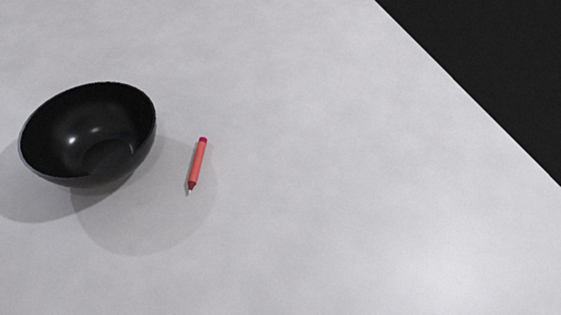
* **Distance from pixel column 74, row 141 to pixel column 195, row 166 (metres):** 0.176
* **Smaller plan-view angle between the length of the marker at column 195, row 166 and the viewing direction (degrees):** 4
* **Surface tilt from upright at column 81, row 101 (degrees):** 20
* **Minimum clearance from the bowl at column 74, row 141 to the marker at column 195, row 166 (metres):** 0.055
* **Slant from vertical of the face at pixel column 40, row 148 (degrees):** 27
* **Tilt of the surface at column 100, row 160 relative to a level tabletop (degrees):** 0
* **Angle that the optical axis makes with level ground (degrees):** 52
